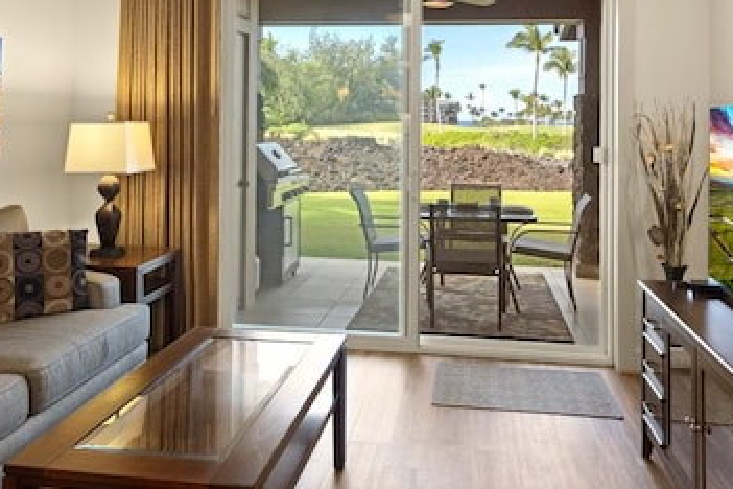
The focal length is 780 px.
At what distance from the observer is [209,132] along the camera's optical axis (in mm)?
4622

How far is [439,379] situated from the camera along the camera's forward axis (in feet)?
14.3

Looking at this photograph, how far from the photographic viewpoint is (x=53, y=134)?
4.58 m

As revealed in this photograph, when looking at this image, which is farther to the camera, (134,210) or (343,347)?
(134,210)

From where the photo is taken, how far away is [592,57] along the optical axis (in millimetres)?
6864

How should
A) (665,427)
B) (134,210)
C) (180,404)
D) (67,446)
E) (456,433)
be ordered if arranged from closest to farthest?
(67,446), (180,404), (665,427), (456,433), (134,210)

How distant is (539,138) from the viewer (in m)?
7.03

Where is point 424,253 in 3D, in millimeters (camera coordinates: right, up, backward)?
(404, -56, -5534)

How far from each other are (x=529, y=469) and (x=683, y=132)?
2179 mm

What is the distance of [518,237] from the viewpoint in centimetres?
623

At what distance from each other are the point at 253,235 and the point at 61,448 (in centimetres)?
300

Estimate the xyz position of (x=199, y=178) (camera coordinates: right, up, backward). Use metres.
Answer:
(-1.02, 0.40, -4.64)

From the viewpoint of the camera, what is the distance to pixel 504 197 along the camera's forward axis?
6108 millimetres

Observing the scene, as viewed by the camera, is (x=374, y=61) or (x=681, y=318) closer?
(x=681, y=318)

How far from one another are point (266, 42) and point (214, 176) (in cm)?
94

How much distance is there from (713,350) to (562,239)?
4.17 metres

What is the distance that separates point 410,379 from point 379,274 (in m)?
0.79

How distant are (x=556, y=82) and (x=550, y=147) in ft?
1.92

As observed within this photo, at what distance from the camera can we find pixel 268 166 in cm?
493

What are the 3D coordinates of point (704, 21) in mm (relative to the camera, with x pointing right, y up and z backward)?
(1856, 1231, -4314)

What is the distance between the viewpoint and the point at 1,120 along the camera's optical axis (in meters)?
4.04

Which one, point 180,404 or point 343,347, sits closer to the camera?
point 180,404

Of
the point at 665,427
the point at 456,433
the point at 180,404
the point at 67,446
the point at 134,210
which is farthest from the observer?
the point at 134,210
